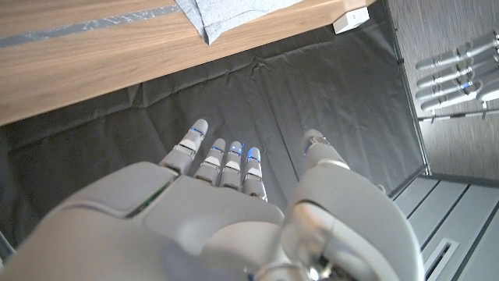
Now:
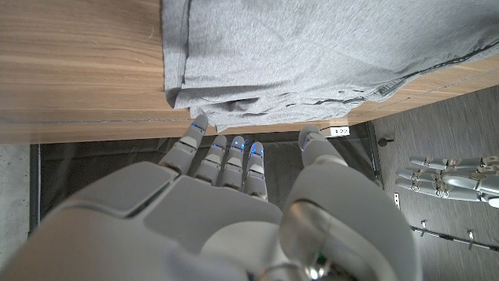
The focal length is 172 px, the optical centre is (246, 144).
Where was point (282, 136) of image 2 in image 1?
[288, 43]
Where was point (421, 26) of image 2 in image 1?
out of view
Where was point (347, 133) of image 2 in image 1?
[366, 16]
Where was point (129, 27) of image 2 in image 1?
out of view
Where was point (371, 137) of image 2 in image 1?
[389, 19]
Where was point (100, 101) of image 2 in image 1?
out of view
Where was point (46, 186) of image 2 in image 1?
out of view
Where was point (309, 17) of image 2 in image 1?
out of view
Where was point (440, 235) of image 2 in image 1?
[451, 115]
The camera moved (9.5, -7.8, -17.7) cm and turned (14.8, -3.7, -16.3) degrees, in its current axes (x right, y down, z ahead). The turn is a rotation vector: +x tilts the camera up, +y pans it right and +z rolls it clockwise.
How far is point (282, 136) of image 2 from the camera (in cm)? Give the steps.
In image 1: (288, 43)
Lens distortion: small, but non-square pixels can throw off triangulation
Estimated depth ≈ 92.4 cm
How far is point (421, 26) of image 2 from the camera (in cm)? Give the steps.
In image 1: out of view, so can't triangulate
Estimated depth ≈ 21.7 cm
